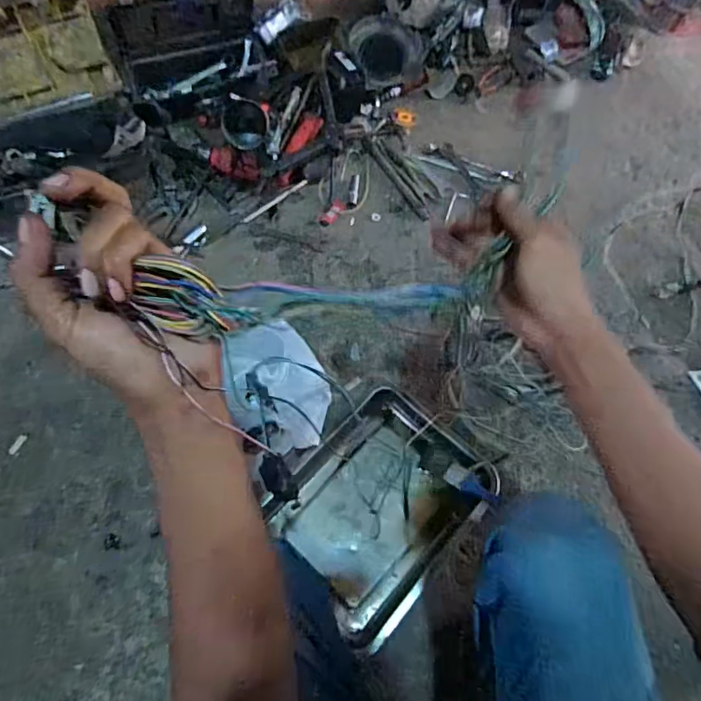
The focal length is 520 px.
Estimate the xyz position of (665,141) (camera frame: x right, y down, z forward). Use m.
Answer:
(0.720, -0.478, 1.163)

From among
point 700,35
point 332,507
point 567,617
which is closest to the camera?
point 567,617

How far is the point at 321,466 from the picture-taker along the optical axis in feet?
2.85

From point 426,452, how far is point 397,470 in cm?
5.8

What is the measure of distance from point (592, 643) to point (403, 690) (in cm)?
39.4

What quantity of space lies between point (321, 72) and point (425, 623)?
1.06 metres

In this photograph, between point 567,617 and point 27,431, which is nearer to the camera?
point 567,617

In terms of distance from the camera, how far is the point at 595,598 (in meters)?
0.47

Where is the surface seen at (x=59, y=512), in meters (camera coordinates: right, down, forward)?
(-0.470, 0.261, 0.852)

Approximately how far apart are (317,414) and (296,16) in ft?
2.92

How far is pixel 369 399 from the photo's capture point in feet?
2.96

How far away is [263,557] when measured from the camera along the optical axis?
367 mm

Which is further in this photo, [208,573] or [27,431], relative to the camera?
[27,431]

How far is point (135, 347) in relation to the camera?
0.30 meters

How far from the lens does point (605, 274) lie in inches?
41.12

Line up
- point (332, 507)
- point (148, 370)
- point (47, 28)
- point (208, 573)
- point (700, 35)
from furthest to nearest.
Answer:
point (700, 35) > point (47, 28) > point (332, 507) > point (208, 573) > point (148, 370)

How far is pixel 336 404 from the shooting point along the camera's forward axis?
89.5 cm

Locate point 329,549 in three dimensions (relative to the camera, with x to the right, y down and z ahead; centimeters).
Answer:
(-3.2, 31.1, 82.6)

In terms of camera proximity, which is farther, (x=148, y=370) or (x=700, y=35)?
(x=700, y=35)

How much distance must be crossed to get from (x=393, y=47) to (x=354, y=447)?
0.92 meters

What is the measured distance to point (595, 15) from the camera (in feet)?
4.26

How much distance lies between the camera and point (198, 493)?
328 millimetres

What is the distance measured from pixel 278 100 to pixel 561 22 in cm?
77.3
